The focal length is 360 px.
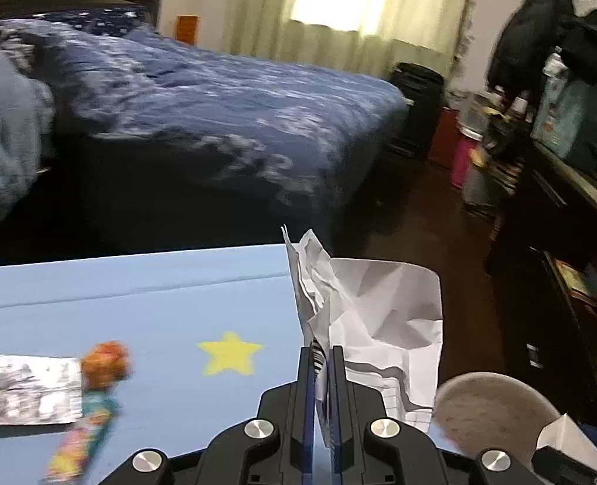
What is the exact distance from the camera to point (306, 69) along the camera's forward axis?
1814 mm

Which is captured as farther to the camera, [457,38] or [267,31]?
[267,31]

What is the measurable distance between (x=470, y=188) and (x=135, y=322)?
2.181m

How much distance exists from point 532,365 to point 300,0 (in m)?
3.242

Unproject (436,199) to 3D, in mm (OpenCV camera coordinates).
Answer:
(845, -274, 2097)

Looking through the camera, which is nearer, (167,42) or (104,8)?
(104,8)

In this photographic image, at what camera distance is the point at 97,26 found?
5.336 ft

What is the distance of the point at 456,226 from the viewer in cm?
181.8

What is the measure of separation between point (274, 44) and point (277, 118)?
2.824 metres

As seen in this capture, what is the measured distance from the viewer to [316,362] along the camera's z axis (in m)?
0.118

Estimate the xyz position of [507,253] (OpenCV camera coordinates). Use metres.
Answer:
(0.813, 0.032, 1.238)

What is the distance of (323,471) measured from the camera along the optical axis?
19.5cm

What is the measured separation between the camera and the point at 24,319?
248mm

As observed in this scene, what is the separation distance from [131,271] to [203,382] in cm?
15.1

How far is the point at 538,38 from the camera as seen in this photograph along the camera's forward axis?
108.7 cm

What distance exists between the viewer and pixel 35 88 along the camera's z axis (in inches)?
22.84

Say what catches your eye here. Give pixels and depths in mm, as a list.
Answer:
- dark blue cover (207, 121): 623 mm
- crumpled white paper (377, 326): 164 mm
- blue star-print table (119, 297): 300 mm
- orange scrap (108, 361): 217 mm
- colourful tube wrapper (81, 443): 166 mm
- silver foil pack (31, 390): 185 mm

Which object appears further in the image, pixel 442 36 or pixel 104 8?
pixel 442 36
